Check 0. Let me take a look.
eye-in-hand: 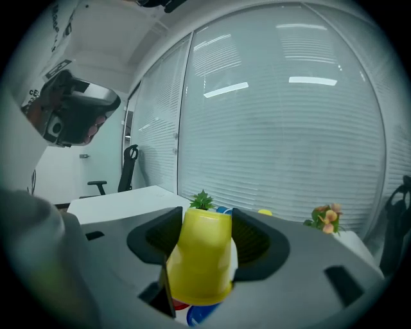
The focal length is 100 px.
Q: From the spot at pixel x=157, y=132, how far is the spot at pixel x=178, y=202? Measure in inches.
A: 23.5 in
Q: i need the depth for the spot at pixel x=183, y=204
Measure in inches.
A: 18.5 in
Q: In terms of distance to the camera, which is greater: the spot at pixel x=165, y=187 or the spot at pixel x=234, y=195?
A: The spot at pixel x=165, y=187
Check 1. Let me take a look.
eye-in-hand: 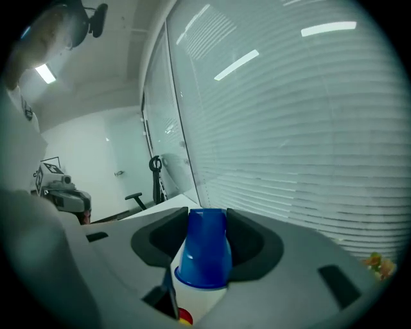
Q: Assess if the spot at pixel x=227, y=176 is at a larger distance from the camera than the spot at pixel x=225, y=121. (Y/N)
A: Y
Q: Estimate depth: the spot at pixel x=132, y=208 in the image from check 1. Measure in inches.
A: 72.2 in
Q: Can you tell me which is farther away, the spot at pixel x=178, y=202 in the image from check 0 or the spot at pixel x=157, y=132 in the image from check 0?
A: The spot at pixel x=157, y=132 in the image from check 0
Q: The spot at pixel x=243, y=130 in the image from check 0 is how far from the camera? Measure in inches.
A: 15.2 in
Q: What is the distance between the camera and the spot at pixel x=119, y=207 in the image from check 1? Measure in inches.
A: 65.3 in
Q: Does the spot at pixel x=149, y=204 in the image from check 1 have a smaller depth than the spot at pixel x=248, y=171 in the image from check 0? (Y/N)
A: N
